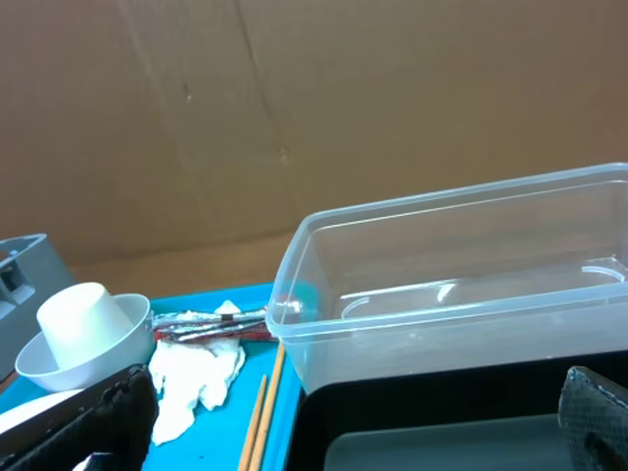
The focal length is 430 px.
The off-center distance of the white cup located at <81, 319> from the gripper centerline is 245 mm left.
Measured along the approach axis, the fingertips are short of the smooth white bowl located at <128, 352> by 233 mm.
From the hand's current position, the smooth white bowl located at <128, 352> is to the left.
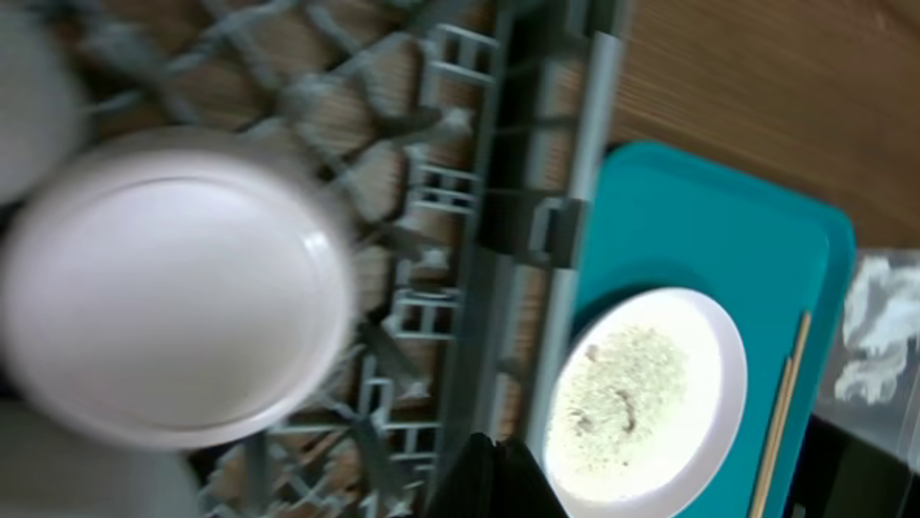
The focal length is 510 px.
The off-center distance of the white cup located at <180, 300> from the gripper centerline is 98 mm left.
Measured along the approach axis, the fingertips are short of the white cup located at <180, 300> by 67 mm.
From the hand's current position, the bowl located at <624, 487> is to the right.
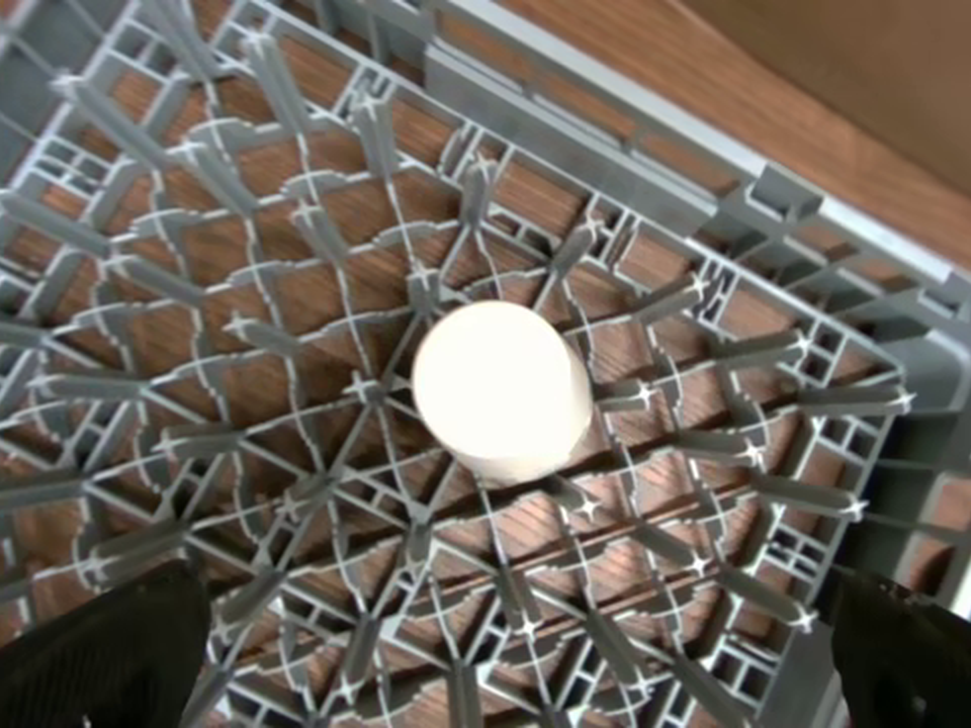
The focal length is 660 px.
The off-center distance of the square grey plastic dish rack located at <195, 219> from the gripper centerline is 165 mm left.
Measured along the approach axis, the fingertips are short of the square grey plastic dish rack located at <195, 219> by 257 mm.
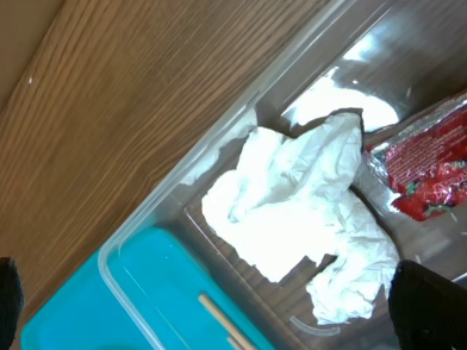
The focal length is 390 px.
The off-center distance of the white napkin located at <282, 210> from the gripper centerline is 52 mm right.
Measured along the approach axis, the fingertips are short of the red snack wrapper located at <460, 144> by 120 mm.
